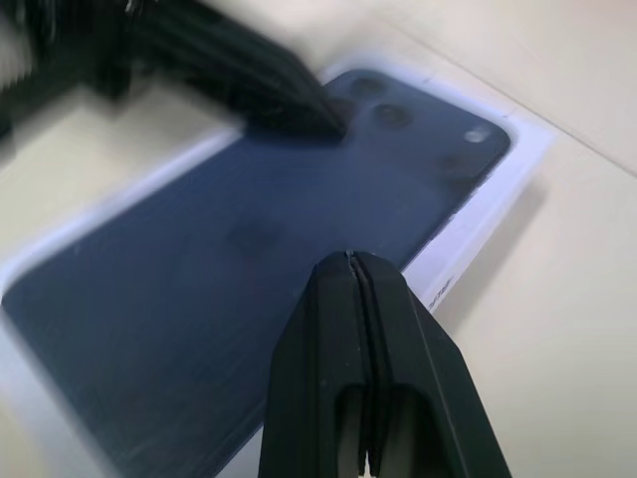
Next, the distance between the surface at <363, 93> and the surface at <525, 155>.
=> 6.4 cm
The surface at <450, 155> is how far from the camera?
=> 13.4 cm
How far off is the surface at <525, 155> from whoever took this picture?
=> 14.0 cm
Straight-line distance, the surface at <450, 155> to the surface at <154, 64>?
=> 10.1 cm
need distance the surface at <43, 33> to the surface at <383, 448>
=> 13.5 cm
Along the viewing direction, how far away is the surface at <154, 64>?
=> 12.1 cm
